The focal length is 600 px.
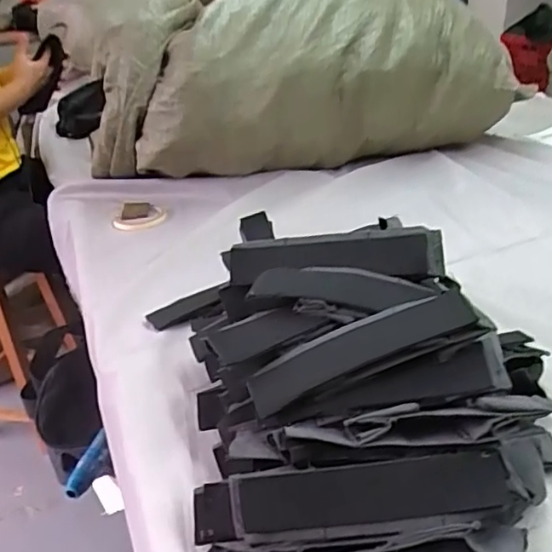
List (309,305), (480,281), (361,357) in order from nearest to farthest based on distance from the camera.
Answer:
(361,357) < (309,305) < (480,281)

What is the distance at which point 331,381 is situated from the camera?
0.457 m

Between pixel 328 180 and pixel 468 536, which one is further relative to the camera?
pixel 328 180

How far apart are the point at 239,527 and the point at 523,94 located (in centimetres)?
105.1

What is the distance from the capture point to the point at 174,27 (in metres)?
1.170

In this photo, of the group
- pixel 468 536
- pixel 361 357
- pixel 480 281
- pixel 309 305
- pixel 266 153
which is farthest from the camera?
pixel 266 153

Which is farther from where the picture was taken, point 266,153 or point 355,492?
point 266,153

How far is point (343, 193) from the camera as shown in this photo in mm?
1095

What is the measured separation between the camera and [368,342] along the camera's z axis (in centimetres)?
46.6

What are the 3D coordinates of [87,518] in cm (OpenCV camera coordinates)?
(-43.9, 56.4, 138.9)

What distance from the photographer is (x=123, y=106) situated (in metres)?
1.065

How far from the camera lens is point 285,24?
43.61 inches

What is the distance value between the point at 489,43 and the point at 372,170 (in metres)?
0.329

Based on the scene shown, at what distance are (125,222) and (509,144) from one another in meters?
0.818

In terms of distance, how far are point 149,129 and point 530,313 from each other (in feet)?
2.371

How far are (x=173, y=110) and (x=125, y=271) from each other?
0.333 metres

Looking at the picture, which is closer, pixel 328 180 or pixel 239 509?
pixel 239 509

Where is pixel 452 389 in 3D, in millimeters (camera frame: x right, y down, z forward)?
(135, 87, 451)

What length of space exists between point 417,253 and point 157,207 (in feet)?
2.141

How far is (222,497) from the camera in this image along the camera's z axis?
45.0cm

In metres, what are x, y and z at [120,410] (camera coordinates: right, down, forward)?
(-0.168, 0.145, 0.645)

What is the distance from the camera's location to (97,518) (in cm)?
136.2

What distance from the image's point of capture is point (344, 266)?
538 millimetres
